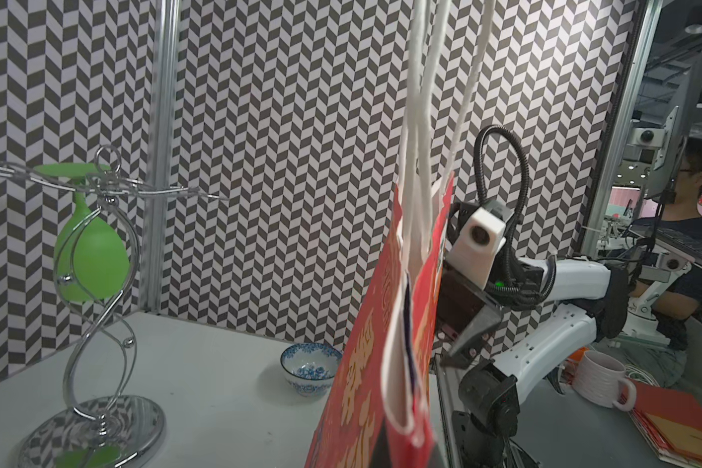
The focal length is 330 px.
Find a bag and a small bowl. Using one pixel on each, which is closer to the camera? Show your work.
Bag: at (374, 455), depth ≈ 7.0 cm
Small bowl: at (307, 360), depth ≈ 66.0 cm
Depths: 7.0 < 66.0
Answer: bag
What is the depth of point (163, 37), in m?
0.716
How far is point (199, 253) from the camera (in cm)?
81.8
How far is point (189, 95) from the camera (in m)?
0.760
